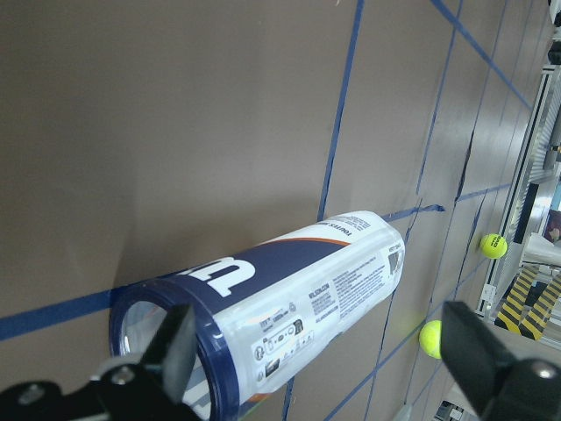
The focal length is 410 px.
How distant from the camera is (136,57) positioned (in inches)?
7.01

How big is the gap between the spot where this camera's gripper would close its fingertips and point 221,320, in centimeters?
3.9

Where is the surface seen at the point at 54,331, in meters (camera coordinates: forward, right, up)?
(0.182, -0.103, -0.055)

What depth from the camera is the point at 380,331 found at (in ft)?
1.900

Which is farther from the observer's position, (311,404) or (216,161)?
(311,404)

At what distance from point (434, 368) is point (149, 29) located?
1.043m

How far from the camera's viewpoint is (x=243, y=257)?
0.683 ft

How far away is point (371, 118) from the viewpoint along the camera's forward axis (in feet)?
1.236

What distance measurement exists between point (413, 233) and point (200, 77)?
44.1 cm

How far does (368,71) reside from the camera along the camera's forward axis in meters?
0.348

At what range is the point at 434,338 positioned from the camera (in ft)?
2.457

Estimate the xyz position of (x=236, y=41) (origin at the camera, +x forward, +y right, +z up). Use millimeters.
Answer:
(222, -28, 90)

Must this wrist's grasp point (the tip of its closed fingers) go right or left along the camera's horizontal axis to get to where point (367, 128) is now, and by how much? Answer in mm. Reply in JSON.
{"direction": "right", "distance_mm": 62}

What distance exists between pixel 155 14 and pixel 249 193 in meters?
0.118

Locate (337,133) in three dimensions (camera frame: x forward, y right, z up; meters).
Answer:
(0.333, 0.040, 0.061)

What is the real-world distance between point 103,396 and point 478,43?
0.648 meters

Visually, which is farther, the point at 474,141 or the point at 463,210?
the point at 463,210

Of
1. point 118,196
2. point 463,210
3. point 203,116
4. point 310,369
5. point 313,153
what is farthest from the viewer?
point 463,210

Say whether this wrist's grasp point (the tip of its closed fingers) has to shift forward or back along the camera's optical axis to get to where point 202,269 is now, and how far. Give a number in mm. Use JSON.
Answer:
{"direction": "forward", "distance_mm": 32}

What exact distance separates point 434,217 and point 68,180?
0.577 metres

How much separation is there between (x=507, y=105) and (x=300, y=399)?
30.34 inches

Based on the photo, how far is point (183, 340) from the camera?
0.130 metres

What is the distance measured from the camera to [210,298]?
0.170 meters

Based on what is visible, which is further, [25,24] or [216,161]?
[216,161]

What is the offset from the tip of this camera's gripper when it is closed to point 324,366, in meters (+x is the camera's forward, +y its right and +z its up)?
(0.287, 0.029, -0.133)

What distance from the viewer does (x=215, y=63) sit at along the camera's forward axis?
0.214 meters

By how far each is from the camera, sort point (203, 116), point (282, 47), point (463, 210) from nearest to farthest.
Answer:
point (203, 116)
point (282, 47)
point (463, 210)
